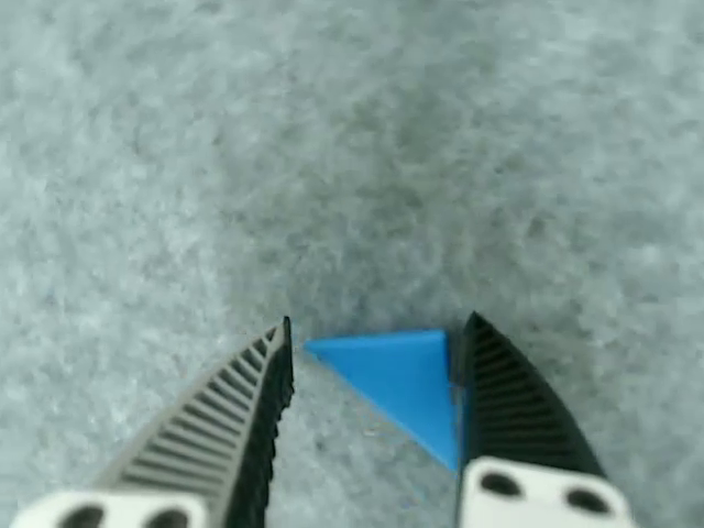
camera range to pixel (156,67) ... 12.5 centimetres
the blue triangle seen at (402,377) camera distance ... 12.0 centimetres
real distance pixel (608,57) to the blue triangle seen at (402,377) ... 8.8 centimetres
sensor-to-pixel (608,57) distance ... 11.4 centimetres
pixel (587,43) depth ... 11.4 centimetres
